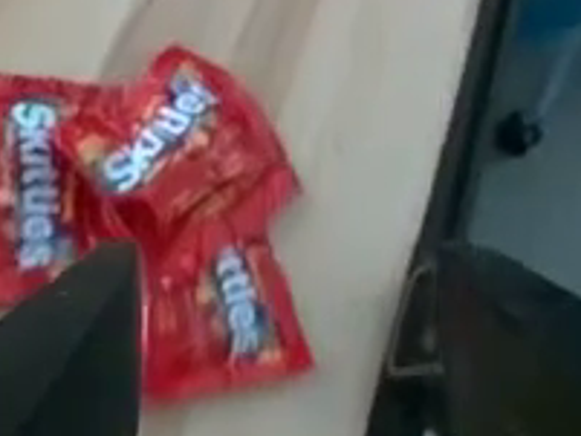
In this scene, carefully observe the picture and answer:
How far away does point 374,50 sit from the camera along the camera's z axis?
395mm

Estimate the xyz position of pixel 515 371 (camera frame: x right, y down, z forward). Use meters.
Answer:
(0.020, 0.014, 0.088)

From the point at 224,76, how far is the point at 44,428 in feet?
0.97

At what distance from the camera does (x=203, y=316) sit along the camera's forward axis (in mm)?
323

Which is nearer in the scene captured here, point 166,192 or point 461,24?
point 166,192

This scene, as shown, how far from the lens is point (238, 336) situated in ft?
1.08

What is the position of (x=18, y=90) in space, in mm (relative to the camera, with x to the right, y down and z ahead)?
(-97, -45, 324)

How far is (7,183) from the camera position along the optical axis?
309 millimetres

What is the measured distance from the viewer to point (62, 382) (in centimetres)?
7.1

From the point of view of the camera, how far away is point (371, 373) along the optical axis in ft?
1.16

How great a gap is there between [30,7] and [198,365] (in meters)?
0.14

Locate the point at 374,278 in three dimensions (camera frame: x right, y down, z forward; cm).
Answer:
(3.1, 2.2, 36.6)

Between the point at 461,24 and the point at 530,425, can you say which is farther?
the point at 461,24

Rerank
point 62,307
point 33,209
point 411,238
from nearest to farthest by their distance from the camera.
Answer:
point 62,307, point 33,209, point 411,238

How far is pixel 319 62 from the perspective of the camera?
0.38 metres

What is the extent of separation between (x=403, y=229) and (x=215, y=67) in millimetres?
98

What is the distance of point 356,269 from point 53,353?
292 millimetres

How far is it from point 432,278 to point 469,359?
254 millimetres

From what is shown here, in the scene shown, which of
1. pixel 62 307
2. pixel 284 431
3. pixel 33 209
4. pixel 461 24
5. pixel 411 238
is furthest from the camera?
pixel 461 24

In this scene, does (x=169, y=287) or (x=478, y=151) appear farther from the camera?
(x=478, y=151)

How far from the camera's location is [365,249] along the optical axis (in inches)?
14.50

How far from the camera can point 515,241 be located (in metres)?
1.45

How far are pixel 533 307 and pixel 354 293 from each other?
0.27 meters
